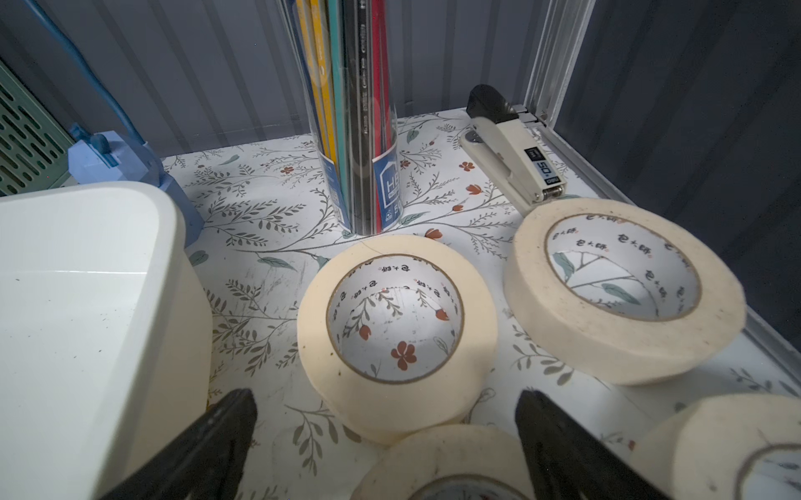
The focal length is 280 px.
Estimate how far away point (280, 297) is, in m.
0.225
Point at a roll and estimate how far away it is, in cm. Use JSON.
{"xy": [399, 320], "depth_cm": 20.4}
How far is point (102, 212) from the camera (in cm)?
19.2
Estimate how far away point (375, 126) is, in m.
0.203
